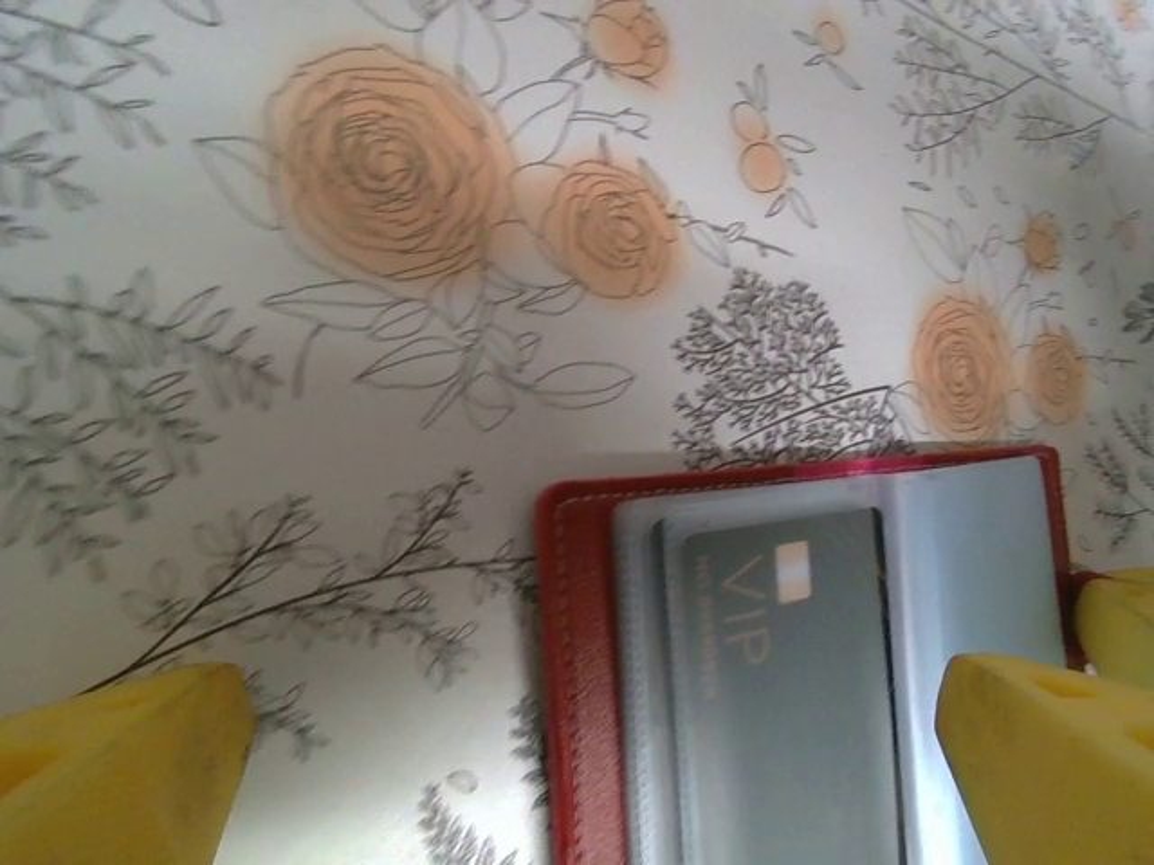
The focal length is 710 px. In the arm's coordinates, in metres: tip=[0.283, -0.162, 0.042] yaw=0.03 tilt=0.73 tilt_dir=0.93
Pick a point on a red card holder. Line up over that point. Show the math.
Red card holder: pixel (574, 509)
Going straight down, the gripper lands at: (511, 652)
Offset right in the image ~ 0.008 m
Offset up in the image ~ 0.024 m
Image right, in the arm's axes = (cos(yaw), sin(yaw)) = (cos(0.03), sin(0.03)) = (1.000, 0.030)
Image up, in the arm's axes = (-sin(yaw), cos(yaw)) = (-0.030, 1.000)
Move = offset right * image right + offset up * image up = 0.008 * (1.000, 0.030) + 0.024 * (-0.030, 1.000) = (0.007, 0.024) m
Target = tip + move = (0.283, -0.162) + (0.007, 0.024) = (0.290, -0.138) m
Distance to move = sqrt(0.007**2 + 0.024**2) = 0.025 m
Lined up to begin with (within 0.02 m)? 0.025 >= 0.02, so no
